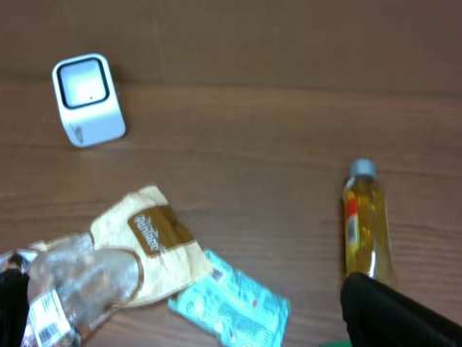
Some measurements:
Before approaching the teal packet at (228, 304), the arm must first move 37 millimetres to the right and 196 millimetres down.
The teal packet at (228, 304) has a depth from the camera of 333 millimetres.
